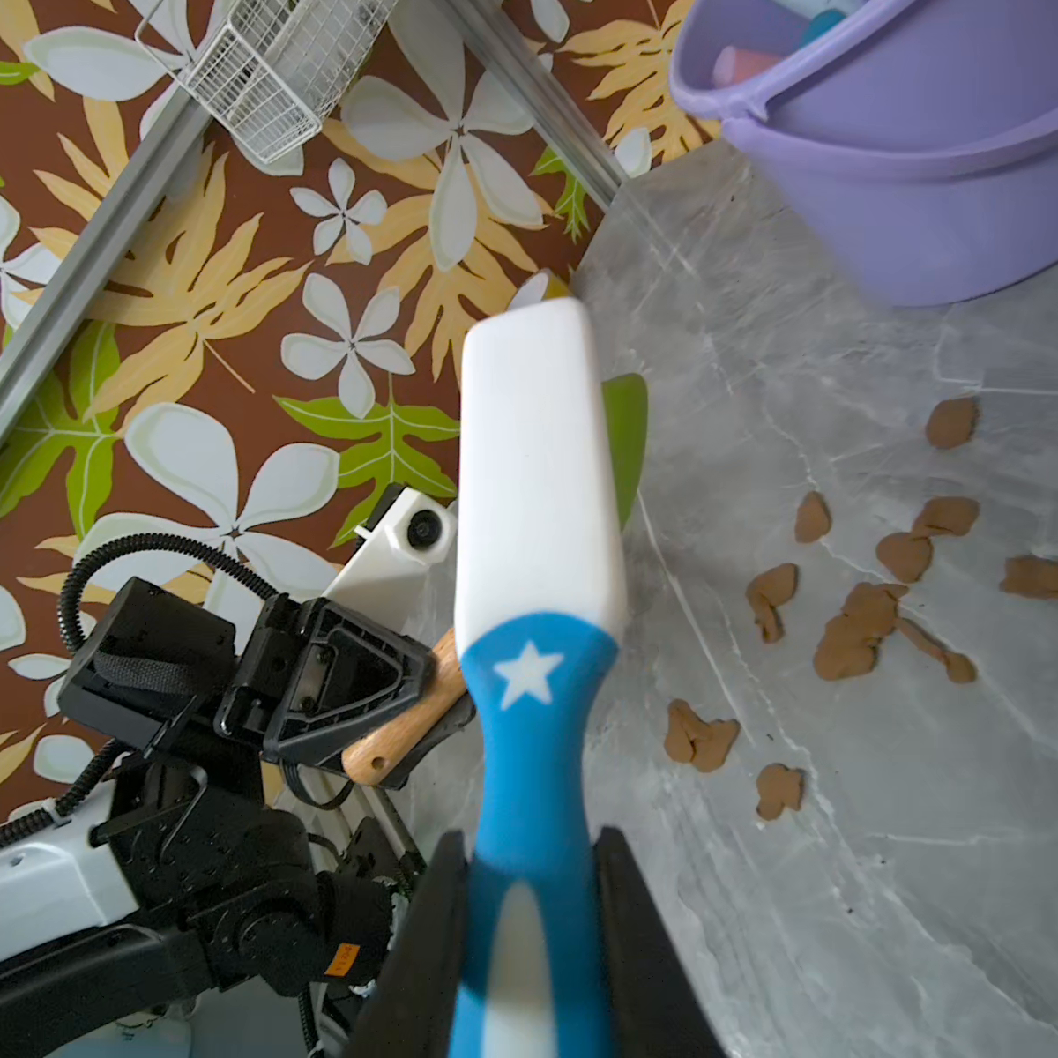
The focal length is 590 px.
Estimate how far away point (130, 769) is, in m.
0.34
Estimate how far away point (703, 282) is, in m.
0.53
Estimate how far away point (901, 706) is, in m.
0.27
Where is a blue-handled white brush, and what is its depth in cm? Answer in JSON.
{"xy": [540, 570], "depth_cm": 11.4}
